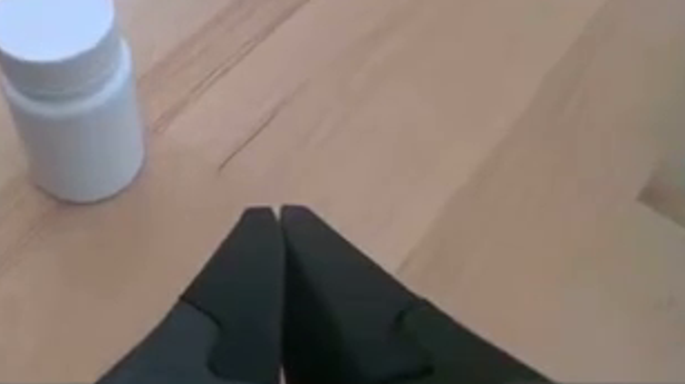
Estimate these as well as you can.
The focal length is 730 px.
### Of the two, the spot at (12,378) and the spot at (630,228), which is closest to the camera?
That's the spot at (12,378).

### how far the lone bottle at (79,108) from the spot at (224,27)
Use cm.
roughly 10.2 centimetres

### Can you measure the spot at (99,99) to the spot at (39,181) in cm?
I get 5.1 centimetres.

